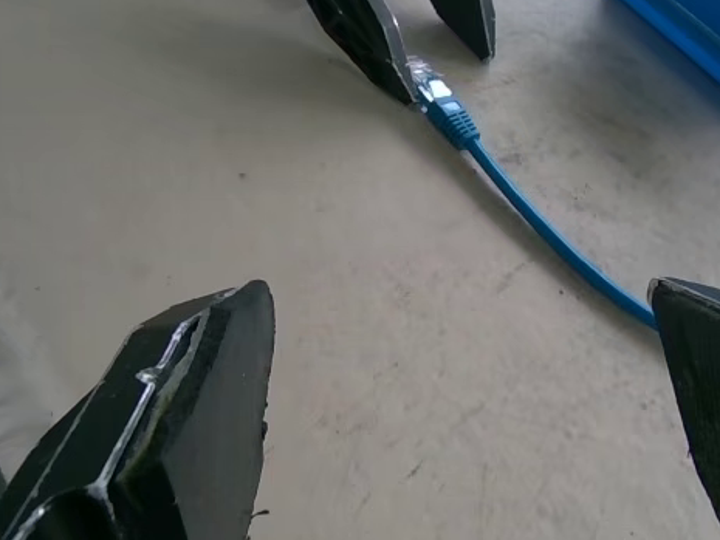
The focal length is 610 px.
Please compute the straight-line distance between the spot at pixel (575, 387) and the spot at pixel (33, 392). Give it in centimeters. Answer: 14.9 centimeters.
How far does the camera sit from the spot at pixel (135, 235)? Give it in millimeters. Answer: 184 millimeters.
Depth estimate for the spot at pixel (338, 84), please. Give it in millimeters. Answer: 224 millimeters.
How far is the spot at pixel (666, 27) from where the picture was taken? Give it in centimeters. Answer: 25.9 centimeters.
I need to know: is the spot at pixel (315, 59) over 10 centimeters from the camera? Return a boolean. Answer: True
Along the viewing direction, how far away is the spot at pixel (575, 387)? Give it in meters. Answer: 0.180 meters.
